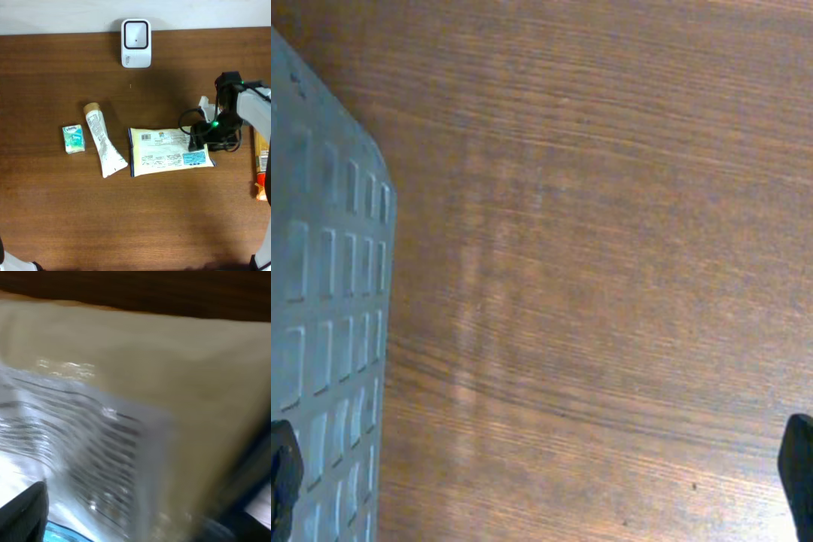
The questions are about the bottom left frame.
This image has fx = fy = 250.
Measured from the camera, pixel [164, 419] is 0.082 metres away.
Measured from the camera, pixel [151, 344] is 0.075 metres away.
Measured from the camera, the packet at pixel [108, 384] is 0.082 metres away.
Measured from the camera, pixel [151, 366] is 0.077 metres away.
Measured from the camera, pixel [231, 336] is 0.070 metres away.
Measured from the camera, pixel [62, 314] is 0.084 metres away.
